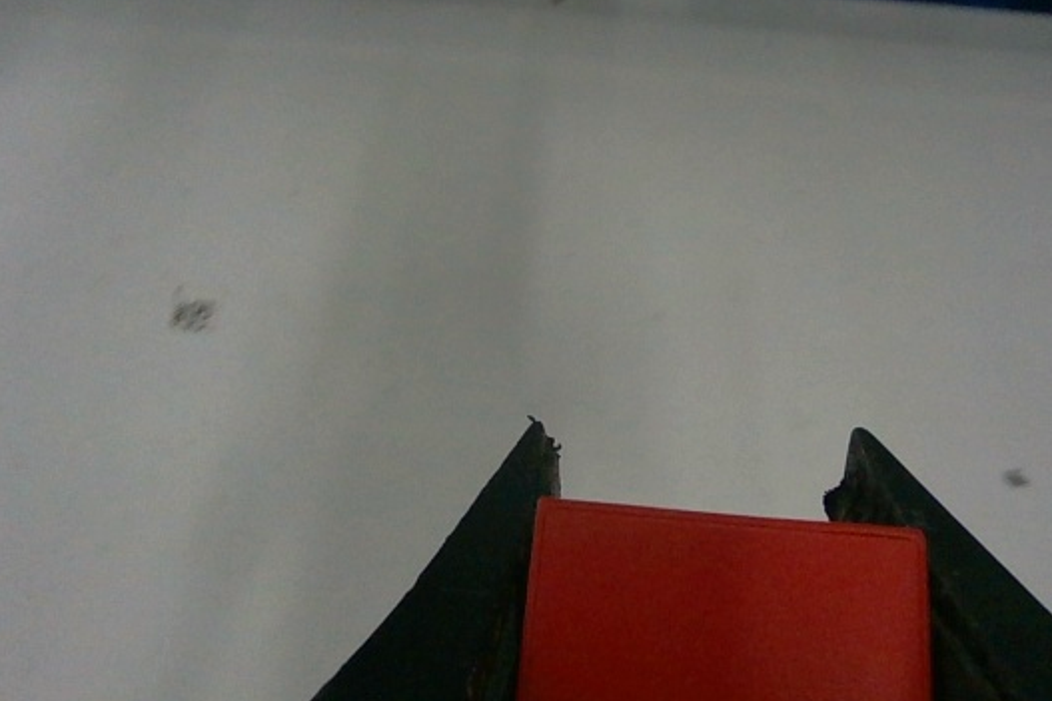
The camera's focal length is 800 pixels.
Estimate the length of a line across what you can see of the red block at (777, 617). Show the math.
Actual span ≈ 3.7 cm
Edge pixels: (526, 617), (927, 617)
Span in pixels = 927 − 526 = 401 px
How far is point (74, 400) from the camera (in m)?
0.276
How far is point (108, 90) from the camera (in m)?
0.369
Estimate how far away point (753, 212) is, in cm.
35.5
